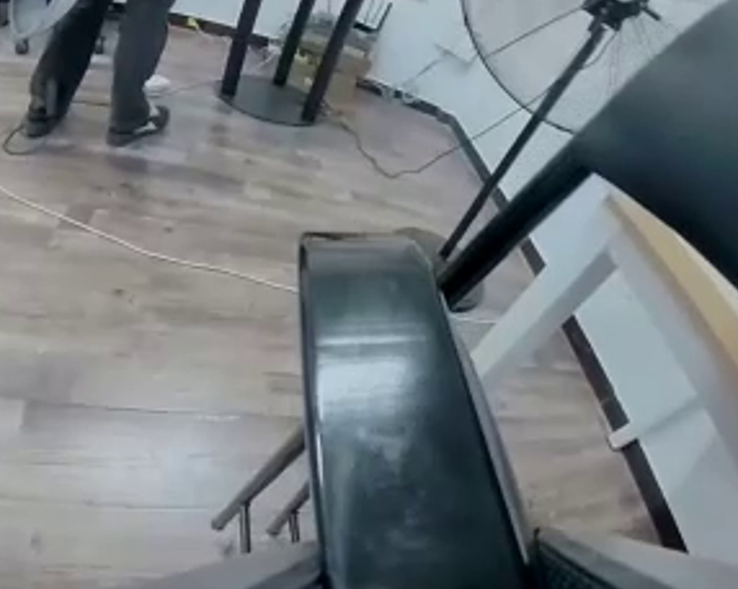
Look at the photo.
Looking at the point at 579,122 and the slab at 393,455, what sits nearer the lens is the slab at 393,455.
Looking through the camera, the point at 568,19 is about 85 cm away.
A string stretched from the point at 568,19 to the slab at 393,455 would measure 118 cm.
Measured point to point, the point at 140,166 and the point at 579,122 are 138 cm apart.
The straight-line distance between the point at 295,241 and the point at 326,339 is 123 cm.
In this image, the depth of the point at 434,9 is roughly 239 cm.
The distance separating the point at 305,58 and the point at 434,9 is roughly 93 cm.
